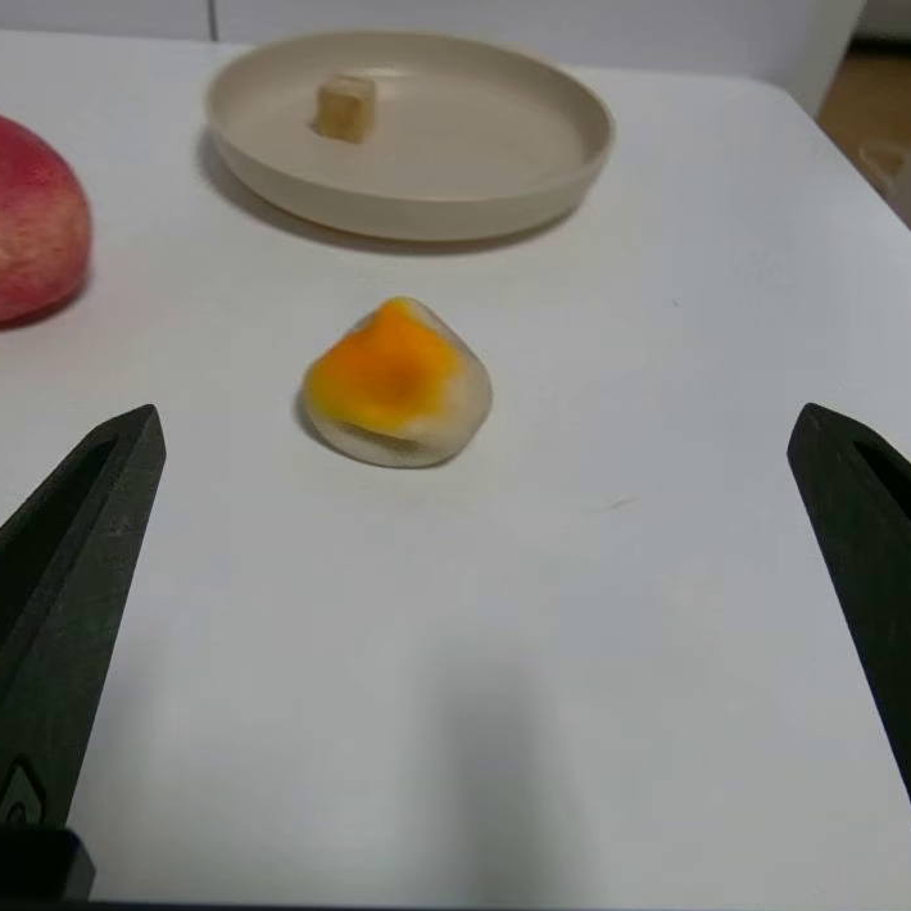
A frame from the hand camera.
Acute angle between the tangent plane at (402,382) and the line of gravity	36°
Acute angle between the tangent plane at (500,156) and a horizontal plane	1°
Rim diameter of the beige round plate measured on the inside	0.20 m
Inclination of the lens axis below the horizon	44°
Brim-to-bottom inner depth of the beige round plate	0.03 m
